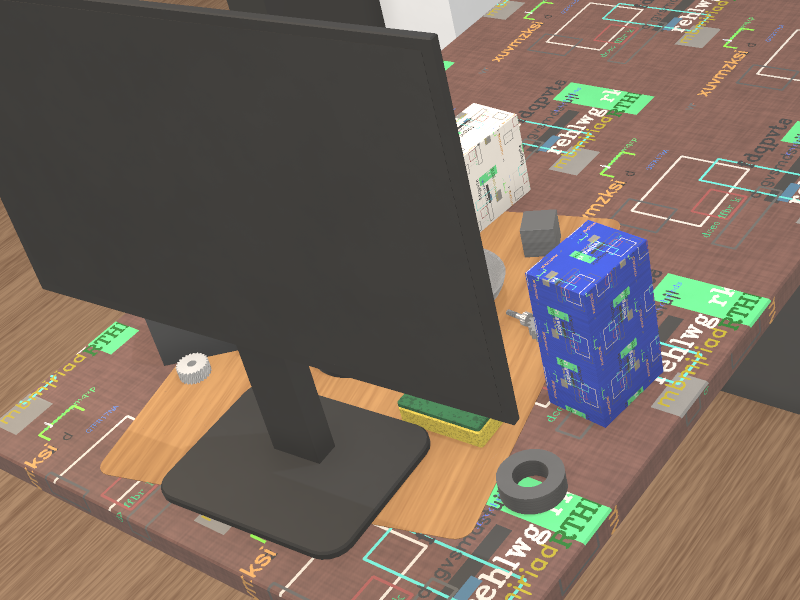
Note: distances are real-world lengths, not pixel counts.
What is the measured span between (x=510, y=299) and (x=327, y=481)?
0.976ft

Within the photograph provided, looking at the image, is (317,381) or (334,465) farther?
(317,381)

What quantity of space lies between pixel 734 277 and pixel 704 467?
1020 mm

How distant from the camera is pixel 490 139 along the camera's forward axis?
1.477 m

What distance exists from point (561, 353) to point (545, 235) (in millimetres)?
251

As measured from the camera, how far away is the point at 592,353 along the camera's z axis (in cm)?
117.9

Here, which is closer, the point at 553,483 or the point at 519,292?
the point at 553,483

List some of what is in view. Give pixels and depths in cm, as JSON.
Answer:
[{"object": "monitor", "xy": [261, 234], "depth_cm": 106.9}, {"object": "box", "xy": [596, 321], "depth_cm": 116.6}]

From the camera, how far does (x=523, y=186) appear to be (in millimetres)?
1546

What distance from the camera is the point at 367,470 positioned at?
1238 mm

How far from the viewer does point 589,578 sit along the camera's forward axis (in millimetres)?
2181

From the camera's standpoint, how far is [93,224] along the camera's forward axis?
1.201 m

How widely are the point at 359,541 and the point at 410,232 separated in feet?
1.119

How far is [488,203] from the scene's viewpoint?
59.37 inches

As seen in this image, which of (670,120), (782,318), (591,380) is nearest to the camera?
(591,380)

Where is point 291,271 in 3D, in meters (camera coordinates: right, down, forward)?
(-0.086, -0.022, 1.077)

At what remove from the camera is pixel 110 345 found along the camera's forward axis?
149.3 cm

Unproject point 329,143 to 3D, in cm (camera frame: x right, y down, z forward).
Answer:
(-4.9, -11.0, 95.6)
